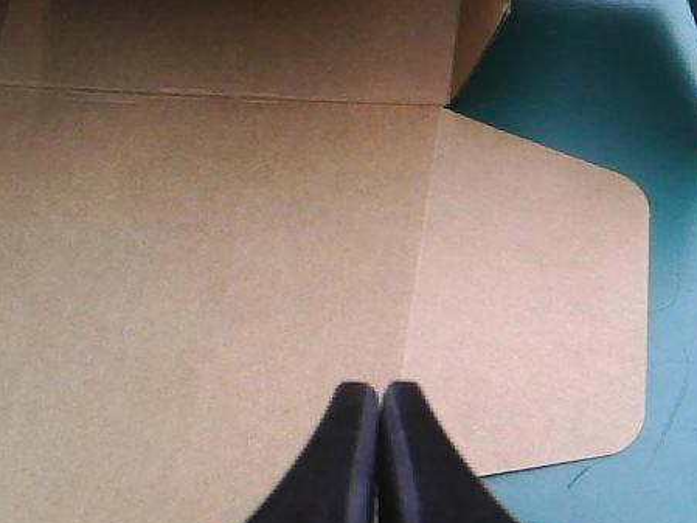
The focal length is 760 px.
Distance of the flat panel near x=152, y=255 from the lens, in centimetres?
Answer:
35.9 cm
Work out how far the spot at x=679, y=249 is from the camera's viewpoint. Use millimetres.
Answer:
325 mm
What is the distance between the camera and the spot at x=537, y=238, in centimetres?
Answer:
33.5 cm
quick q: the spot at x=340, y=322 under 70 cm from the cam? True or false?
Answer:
True
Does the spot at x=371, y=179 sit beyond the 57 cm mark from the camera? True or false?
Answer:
False
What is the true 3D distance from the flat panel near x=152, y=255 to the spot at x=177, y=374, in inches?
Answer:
2.3 in
